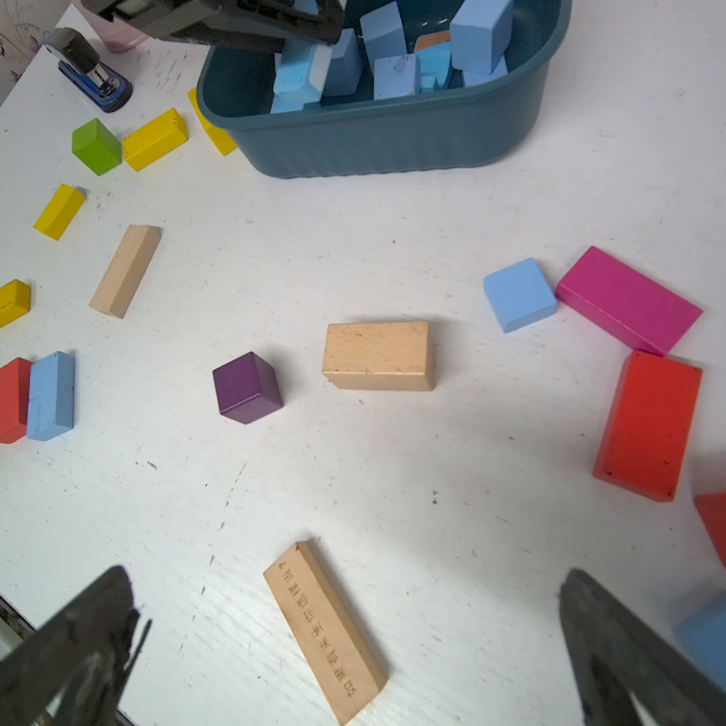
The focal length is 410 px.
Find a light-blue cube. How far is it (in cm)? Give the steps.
Pixel: (480, 26)
Edge pixels: (451, 35), (511, 38)
Span in pixels = √((511 − 451)² + (38 − 35)²) = 60 px
True span ≈ 4.1 cm
Distance from the camera = focal length × true span ÷ span in pixels = 410 × 4.1 ÷ 60 = 28.0 cm
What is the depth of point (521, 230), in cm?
25.6
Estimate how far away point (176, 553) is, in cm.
25.6
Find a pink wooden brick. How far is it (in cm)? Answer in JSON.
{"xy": [613, 296], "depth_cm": 21.2}
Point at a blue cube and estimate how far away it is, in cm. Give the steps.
Pixel: (520, 296)
Edge pixels: (507, 267), (532, 322)
Span in pixels = √((532 − 507)² + (322 − 267)²) = 60 px
True span ≈ 3.3 cm
Distance from the camera = focal length × true span ÷ span in pixels = 410 × 3.3 ÷ 60 = 22.6 cm
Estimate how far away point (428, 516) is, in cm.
21.9
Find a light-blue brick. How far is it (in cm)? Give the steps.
Pixel: (52, 374)
Edge pixels: (50, 439), (51, 354)
Span in pixels = √((51 − 50)² + (439 − 354)²) = 85 px
True span ≈ 6.3 cm
Distance from the camera = focal length × true span ÷ span in pixels = 410 × 6.3 ÷ 85 = 30.4 cm
